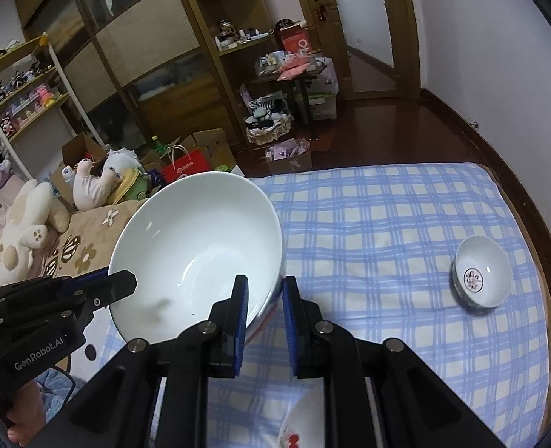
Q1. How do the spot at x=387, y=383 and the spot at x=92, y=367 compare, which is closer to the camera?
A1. Looking at the spot at x=387, y=383 and the spot at x=92, y=367, the camera sits closer to the spot at x=387, y=383.

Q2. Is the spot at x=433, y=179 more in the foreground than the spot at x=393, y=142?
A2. Yes.

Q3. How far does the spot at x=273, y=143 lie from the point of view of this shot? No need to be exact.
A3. The spot at x=273, y=143 sits 1243 millimeters from the camera.

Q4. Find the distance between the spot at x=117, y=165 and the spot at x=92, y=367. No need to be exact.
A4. In the real scene, the spot at x=117, y=165 and the spot at x=92, y=367 are separated by 908 millimeters, point to point.

